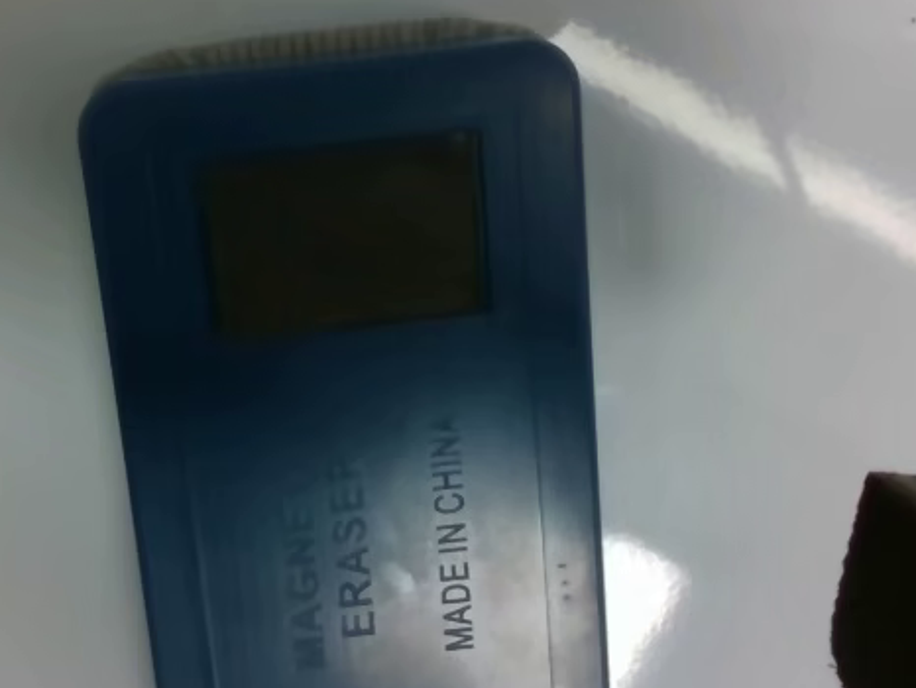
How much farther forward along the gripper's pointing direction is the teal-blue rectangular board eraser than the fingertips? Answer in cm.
~1.5cm

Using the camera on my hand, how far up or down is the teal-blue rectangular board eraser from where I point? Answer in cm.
up by 1.4cm

